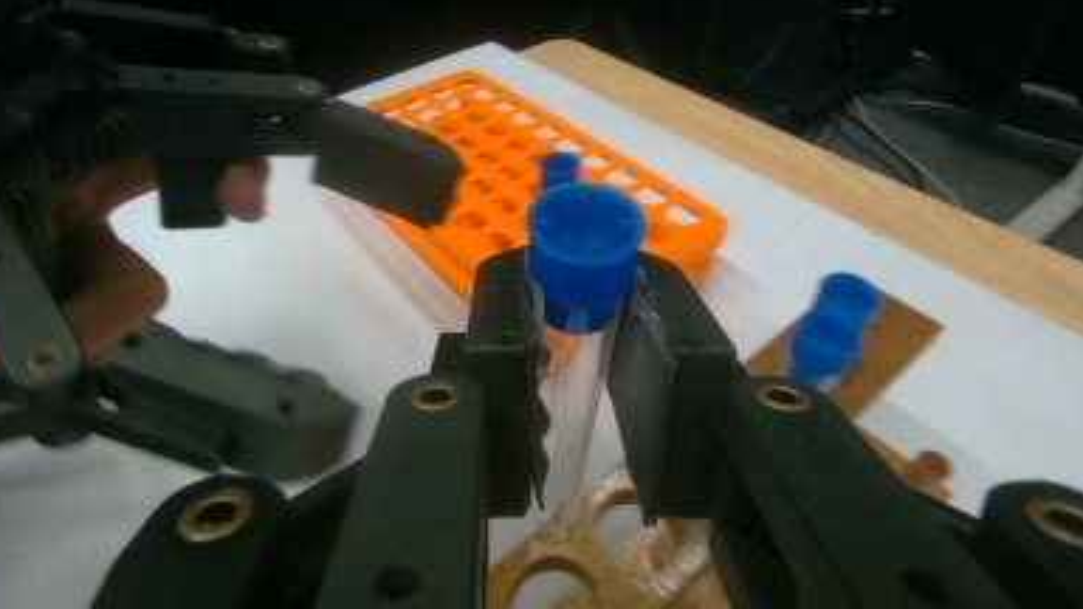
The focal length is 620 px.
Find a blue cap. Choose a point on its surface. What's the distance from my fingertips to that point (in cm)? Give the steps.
Where the fingertips would meet: at (560, 305), depth ≈ 11.2 cm
Blue cap: at (585, 221), depth ≈ 7.8 cm
Ahead = object depth − fingertip depth = 7.8 − 11.2 = -3.4 cm
Right of the fingertips ≈ 0.0 cm
Down from the fingertips ≈ -1.3 cm
Total distance = √(ahead² + right² + down²) = √((-3.4)² + 0.0² + (-1.3)²) = 3.6 cm
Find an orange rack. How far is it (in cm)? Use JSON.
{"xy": [497, 128], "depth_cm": 39.9}
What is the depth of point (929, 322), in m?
0.213
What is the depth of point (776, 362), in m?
0.202
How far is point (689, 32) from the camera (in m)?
1.564
